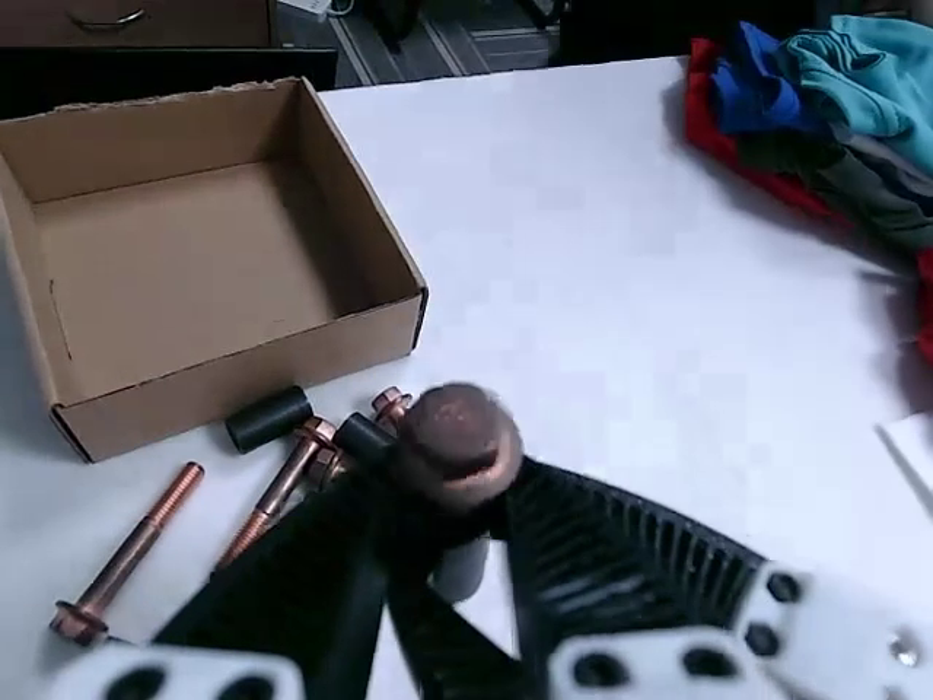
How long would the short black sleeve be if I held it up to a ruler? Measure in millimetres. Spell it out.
Thirty-five millimetres.
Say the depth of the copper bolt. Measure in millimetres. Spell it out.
Two hundred seventy-four millimetres.
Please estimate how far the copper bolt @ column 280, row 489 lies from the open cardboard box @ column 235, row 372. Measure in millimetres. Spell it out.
Fifty-two millimetres.
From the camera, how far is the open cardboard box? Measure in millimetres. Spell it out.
Two hundred sixty-five millimetres.
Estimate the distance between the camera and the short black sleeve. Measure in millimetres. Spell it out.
Two hundred eighty-two millimetres.
